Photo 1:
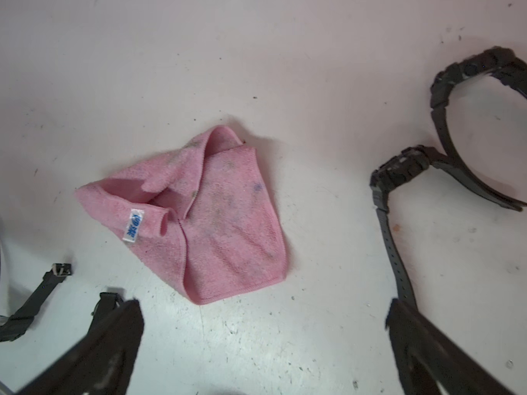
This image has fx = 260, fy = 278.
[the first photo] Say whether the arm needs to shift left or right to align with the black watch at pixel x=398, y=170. Right
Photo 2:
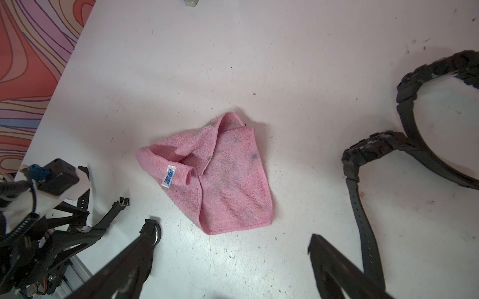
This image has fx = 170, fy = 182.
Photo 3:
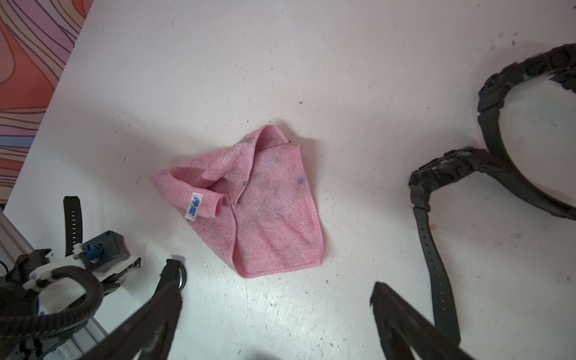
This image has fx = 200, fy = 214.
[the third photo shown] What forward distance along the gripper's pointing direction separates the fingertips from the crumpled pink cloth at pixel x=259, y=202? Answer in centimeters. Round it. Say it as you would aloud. Sixteen centimetres
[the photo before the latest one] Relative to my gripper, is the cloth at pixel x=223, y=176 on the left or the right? Left
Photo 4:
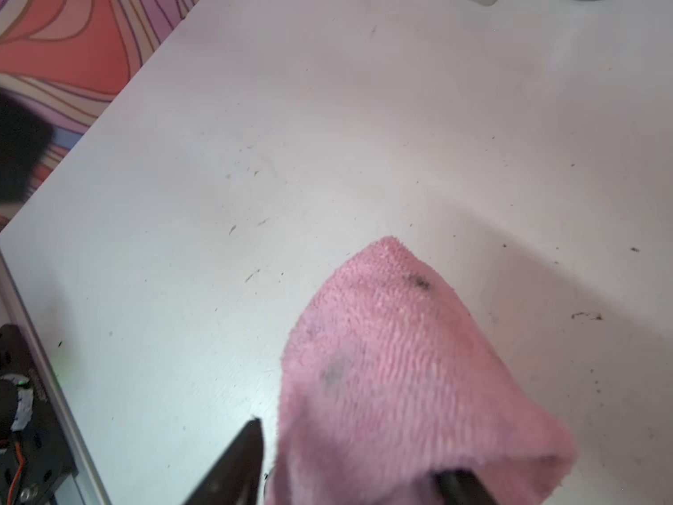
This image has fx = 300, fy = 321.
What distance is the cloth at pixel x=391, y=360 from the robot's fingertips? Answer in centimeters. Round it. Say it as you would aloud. Three centimetres
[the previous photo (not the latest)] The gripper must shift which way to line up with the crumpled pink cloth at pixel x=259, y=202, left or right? Left
